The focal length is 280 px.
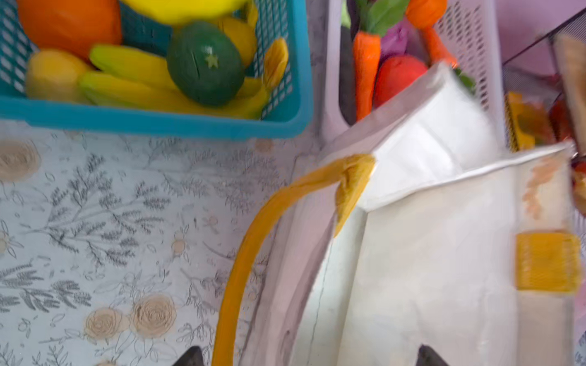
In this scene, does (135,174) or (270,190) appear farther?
(270,190)

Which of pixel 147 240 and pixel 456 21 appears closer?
pixel 147 240

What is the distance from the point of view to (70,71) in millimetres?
247

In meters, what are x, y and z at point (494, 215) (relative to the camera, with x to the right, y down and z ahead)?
(0.162, 0.025, 0.210)

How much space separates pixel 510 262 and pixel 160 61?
1.144 ft

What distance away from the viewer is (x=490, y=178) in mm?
213

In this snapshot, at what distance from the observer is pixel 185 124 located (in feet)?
0.73

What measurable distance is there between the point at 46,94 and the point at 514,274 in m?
0.39

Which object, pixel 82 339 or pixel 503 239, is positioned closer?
pixel 503 239

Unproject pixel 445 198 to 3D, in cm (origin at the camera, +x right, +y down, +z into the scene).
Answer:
(13.9, 1.4, 24.3)

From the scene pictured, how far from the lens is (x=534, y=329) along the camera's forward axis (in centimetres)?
17.7

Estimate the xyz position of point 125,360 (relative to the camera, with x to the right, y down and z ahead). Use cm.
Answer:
(-15.4, 15.4, 25.8)

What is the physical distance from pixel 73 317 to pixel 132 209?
0.329ft

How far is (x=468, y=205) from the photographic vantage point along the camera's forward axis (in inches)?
8.86

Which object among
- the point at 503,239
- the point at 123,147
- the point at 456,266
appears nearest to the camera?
the point at 503,239

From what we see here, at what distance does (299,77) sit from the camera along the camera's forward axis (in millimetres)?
264

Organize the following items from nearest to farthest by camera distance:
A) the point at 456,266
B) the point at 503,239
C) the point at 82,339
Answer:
the point at 503,239, the point at 456,266, the point at 82,339

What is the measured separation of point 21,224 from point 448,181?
1.219 ft

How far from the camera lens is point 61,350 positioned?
0.805 feet

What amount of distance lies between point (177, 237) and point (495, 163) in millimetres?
297

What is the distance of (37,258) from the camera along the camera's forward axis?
10.06 inches

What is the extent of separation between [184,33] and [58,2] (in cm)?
9.5

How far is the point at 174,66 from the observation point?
0.837 ft
